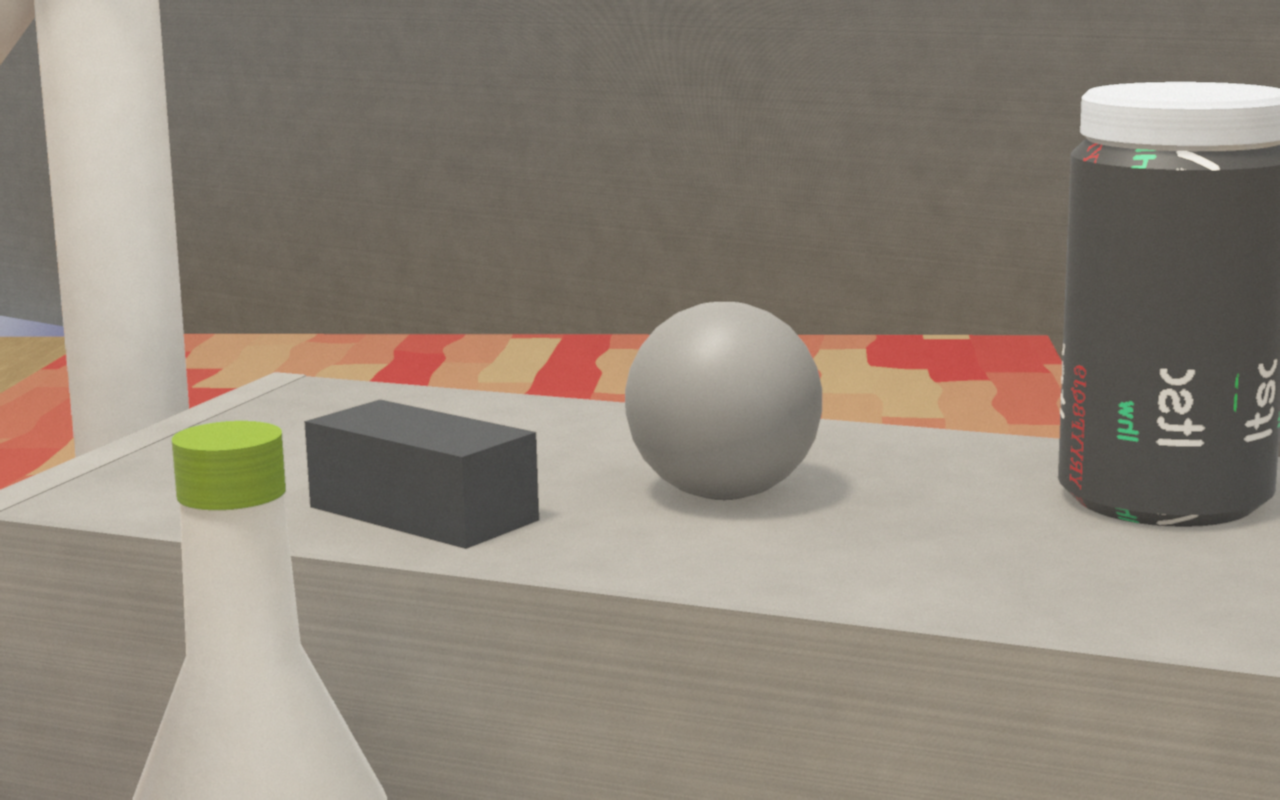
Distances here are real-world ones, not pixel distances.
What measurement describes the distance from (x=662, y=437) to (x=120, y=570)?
184 millimetres

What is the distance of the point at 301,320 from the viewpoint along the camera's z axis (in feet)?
16.274

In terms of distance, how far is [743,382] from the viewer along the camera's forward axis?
1.966 ft

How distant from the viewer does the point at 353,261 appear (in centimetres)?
480.1

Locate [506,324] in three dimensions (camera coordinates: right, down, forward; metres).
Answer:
(-0.324, -0.183, 4.549)

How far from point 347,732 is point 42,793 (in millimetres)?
169

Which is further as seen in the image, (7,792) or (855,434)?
(855,434)

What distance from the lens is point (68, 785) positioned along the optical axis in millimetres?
647

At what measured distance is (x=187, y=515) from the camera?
513mm

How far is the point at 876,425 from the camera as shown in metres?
0.722

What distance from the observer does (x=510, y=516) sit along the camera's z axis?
60.6 centimetres

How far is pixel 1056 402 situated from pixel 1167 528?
43.97 inches

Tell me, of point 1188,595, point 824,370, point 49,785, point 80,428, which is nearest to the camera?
point 1188,595

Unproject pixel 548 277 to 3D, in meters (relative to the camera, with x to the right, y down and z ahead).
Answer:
(-0.217, -0.291, 4.440)

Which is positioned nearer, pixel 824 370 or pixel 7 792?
pixel 7 792

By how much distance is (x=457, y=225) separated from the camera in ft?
14.993

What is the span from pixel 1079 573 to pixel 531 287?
395.0cm
